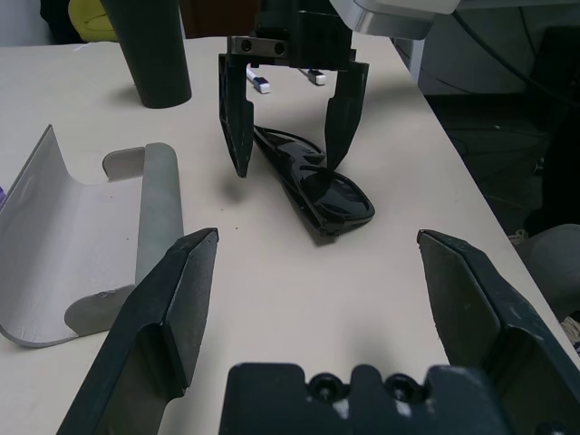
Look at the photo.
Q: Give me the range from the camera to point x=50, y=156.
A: Point x=50, y=156 is at a depth of 9.7 inches.
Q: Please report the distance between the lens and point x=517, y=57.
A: From the lens, point x=517, y=57 is about 78.3 inches away.
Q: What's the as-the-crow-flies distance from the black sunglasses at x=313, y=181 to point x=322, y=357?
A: As the crow flies, the black sunglasses at x=313, y=181 to point x=322, y=357 is 4.8 inches.
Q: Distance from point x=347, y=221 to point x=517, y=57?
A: Measured in 3D, the distance from point x=517, y=57 to point x=347, y=221 is 92.5 inches.
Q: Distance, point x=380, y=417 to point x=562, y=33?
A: The vector from point x=380, y=417 to point x=562, y=33 has a length of 93.2 inches.
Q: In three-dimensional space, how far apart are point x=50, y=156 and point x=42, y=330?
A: As the crow flies, point x=50, y=156 to point x=42, y=330 is 5.0 inches.
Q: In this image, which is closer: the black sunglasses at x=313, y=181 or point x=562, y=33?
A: In the depth comparison of the black sunglasses at x=313, y=181 and point x=562, y=33, the closer one is the black sunglasses at x=313, y=181.
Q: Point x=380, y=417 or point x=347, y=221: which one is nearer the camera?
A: Of point x=380, y=417 and point x=347, y=221, the one in front from the camera's view is point x=380, y=417.
